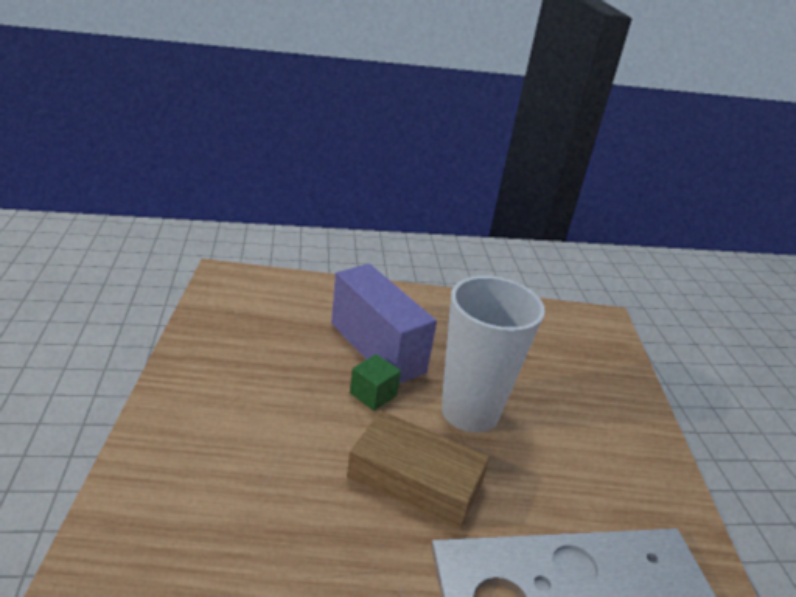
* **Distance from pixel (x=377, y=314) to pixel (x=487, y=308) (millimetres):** 95
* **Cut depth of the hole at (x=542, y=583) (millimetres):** 5
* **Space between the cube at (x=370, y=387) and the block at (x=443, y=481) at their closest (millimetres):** 27
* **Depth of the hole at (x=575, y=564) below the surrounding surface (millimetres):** 4
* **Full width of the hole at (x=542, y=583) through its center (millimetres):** 11
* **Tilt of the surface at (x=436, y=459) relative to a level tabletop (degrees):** 0
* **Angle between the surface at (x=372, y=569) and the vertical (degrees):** 90
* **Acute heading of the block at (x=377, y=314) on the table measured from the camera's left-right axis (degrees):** 54
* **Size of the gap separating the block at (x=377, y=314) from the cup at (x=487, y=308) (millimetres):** 26
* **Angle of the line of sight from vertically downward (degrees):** 56
